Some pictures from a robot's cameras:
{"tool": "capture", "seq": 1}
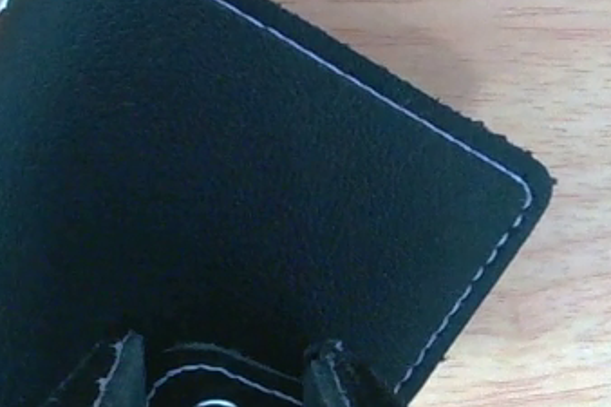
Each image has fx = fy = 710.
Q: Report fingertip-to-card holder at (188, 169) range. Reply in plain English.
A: The card holder at (188, 169) is 2.9cm away.
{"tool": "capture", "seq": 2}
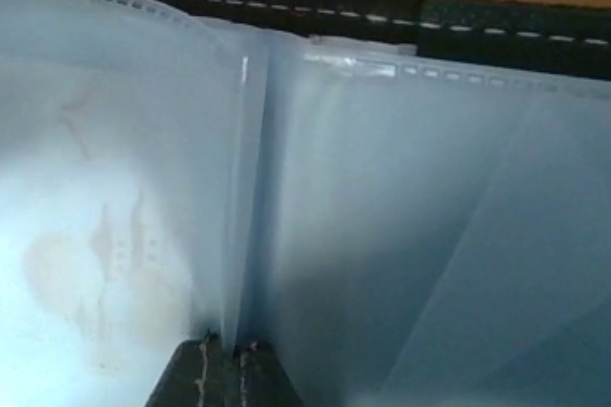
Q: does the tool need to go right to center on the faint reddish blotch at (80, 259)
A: No
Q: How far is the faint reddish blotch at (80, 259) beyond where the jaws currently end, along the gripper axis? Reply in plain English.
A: 0.8cm more.
